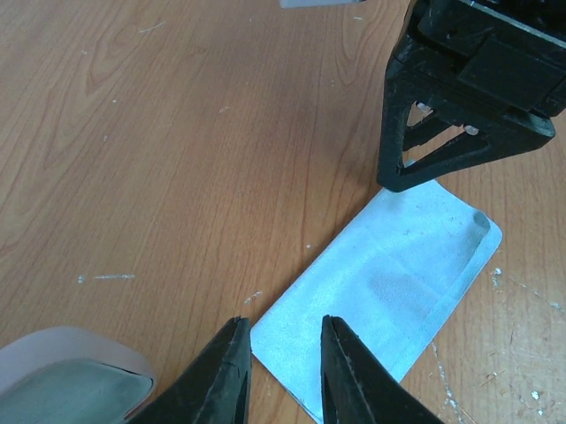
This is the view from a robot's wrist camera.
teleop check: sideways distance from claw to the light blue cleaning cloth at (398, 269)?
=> 6.1 centimetres right
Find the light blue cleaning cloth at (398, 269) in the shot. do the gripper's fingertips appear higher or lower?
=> lower
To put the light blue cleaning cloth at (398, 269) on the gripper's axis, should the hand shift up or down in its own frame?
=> down
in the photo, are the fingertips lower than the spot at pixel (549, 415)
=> no
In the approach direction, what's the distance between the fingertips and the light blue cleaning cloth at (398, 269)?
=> 8.3 centimetres
